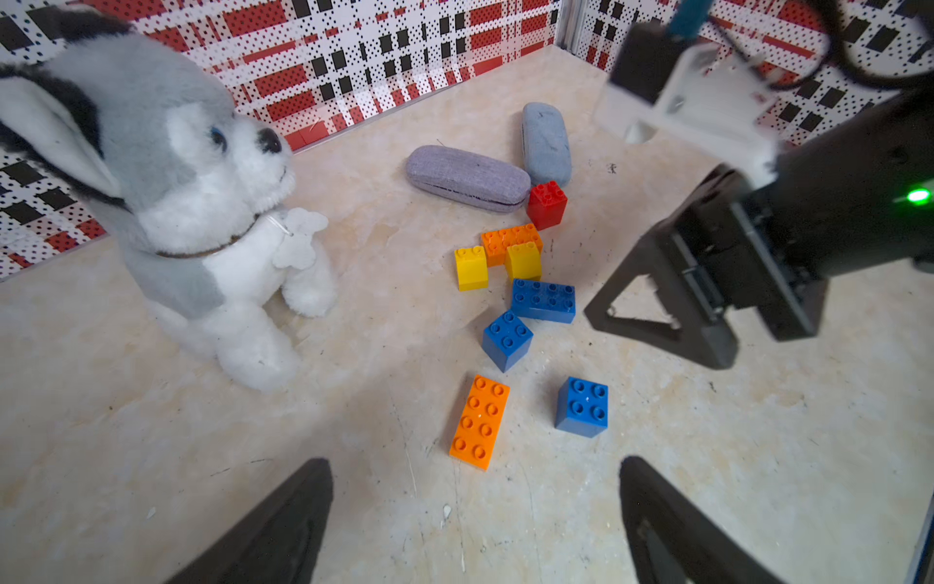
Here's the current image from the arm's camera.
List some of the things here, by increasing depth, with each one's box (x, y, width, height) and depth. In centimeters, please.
1. husky plush toy: [0, 11, 336, 379]; 18.2 cm
2. blue toy brick: [556, 377, 53, 61]; 25.2 cm
3. orange toy brick: [449, 375, 61, 96]; 26.0 cm
4. blue toy brick: [482, 311, 52, 61]; 28.8 cm
5. blue toy brick: [511, 279, 65, 45]; 32.4 cm
6. yellow toy brick: [455, 246, 33, 46]; 34.0 cm
7. yellow toy brick: [505, 241, 37, 40]; 34.4 cm
8. orange toy brick: [482, 223, 61, 44]; 36.3 cm
9. red toy brick: [527, 181, 40, 50]; 37.3 cm
10. gray fabric pouch: [406, 145, 125, 68]; 38.8 cm
11. blue toy brick: [522, 103, 50, 84]; 41.8 cm

